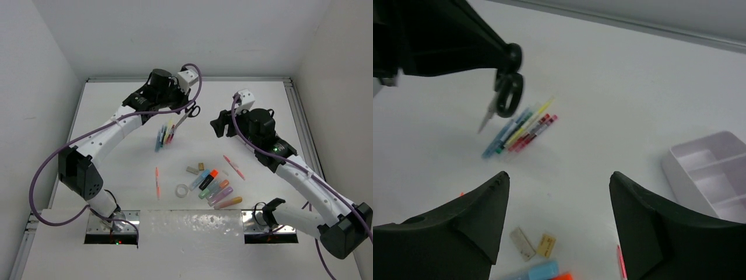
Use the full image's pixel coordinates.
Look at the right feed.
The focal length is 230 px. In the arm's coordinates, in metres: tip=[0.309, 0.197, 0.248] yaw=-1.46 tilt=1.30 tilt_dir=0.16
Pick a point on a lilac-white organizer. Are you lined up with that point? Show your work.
Lilac-white organizer: pixel (717, 169)
Going straight down, the gripper lands at: (590, 224)
Offset right in the image: about 0.204 m
Offset up in the image: about 0.070 m
Image right, in the arm's axes = (cos(yaw), sin(yaw)) = (cos(-1.46), sin(-1.46)) = (0.111, -0.994)
Image up, in the arm's axes = (-sin(yaw), cos(yaw)) = (0.994, 0.111)
Move = offset right * image right + offset up * image up = 0.204 * (0.111, -0.994) + 0.070 * (0.994, 0.111) = (0.092, -0.195) m
New position = tip + move = (0.309, 0.197) + (0.092, -0.195) = (0.401, 0.002) m
Distance to move = sqrt(0.092^2 + (-0.195)^2) = 0.216 m
Lined up (within 0.02 m)? 0.216 >= 0.02, so no
